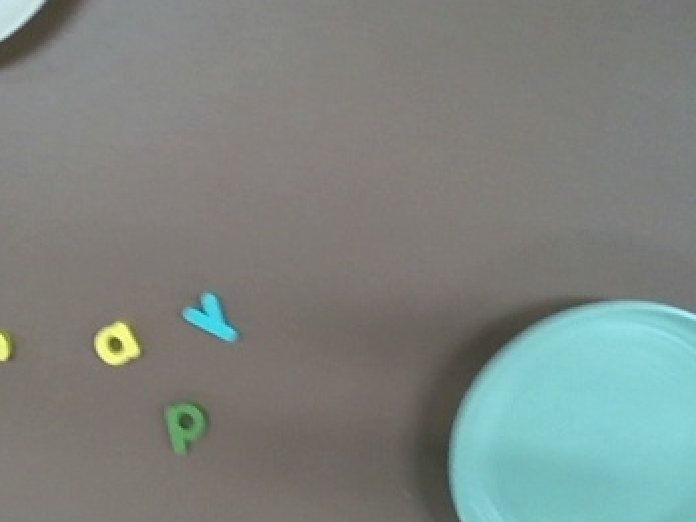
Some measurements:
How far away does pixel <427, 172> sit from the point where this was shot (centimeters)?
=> 47.6 centimeters, roughly.
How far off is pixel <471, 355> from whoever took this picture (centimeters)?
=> 49.4 centimeters from the camera.
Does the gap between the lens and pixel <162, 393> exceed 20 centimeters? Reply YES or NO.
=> YES
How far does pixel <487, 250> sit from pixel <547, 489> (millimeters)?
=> My estimate is 157 millimeters.
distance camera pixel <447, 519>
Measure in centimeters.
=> Roughly 50.8 centimeters from the viewpoint.
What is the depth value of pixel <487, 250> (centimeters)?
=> About 48.5 centimeters from the camera.
